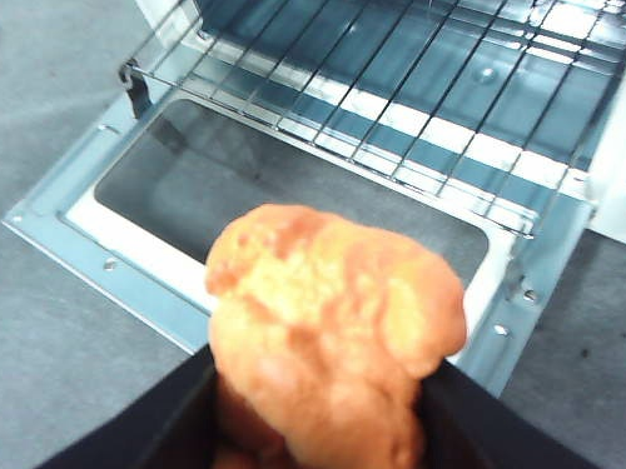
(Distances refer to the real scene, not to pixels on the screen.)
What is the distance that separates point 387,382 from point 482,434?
0.056 ft

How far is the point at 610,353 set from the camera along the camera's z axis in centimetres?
28.3

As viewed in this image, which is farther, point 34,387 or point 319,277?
point 34,387

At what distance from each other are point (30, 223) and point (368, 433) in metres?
0.37

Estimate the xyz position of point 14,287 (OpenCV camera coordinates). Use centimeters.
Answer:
(-19.4, 3.4, 37.1)

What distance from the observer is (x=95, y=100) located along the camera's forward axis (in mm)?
437

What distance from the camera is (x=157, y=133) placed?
408 millimetres

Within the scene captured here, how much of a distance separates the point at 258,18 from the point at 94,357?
0.26m

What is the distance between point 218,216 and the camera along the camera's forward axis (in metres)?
0.36

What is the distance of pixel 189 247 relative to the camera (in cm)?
35.9

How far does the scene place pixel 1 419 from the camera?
1.082 ft

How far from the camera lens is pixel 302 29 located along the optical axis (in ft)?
1.32

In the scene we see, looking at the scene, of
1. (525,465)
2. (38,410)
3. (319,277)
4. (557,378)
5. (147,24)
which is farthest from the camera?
(147,24)

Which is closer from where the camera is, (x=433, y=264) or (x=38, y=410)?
(x=433, y=264)

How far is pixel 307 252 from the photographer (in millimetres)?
100

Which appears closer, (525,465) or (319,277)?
(525,465)

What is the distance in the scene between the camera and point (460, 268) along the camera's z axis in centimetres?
31.7

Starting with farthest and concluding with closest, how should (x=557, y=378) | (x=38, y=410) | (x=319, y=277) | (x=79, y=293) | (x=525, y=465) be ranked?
(x=79, y=293) → (x=38, y=410) → (x=557, y=378) → (x=319, y=277) → (x=525, y=465)

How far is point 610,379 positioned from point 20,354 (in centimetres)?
32.9

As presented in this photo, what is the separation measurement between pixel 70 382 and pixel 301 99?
22.8 centimetres

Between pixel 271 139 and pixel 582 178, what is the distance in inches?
7.93

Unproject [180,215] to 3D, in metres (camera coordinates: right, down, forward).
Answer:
(-0.087, -0.012, 0.371)

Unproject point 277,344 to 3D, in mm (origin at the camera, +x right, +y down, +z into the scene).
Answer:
(-6, 18, 92)
